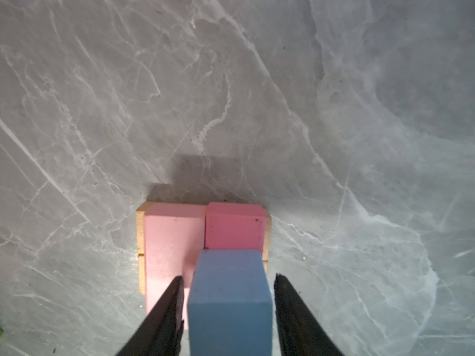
Prompt: please estimate depth for the light-blue cube located at [229, 296]
Report lengths in centimetres. A rough figure will do. Leave out the unit.
Response: 7

